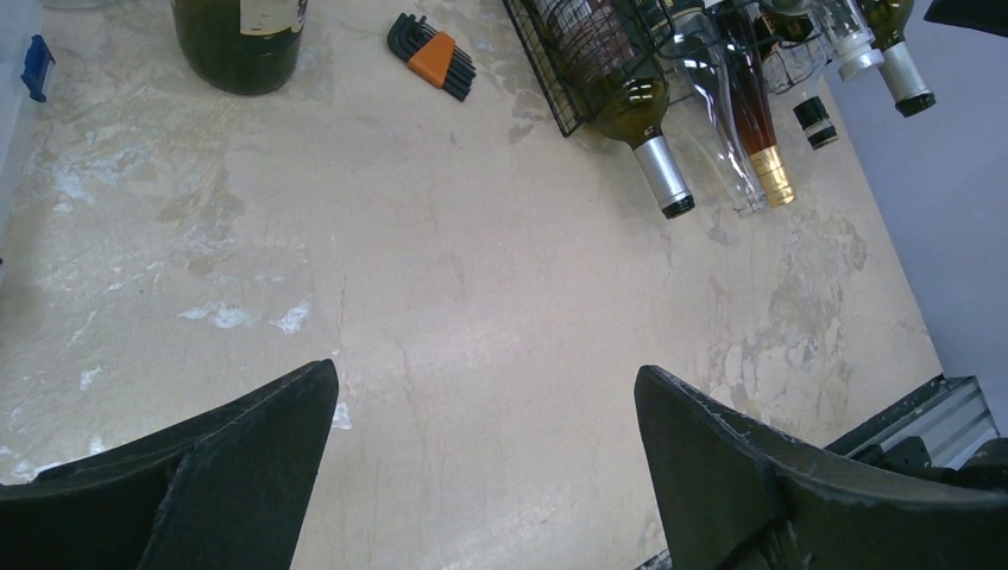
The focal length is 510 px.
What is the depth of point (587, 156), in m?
0.486
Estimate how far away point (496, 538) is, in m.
0.355
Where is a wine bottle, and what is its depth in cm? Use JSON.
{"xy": [586, 24], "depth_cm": 43.2}
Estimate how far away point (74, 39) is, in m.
0.312
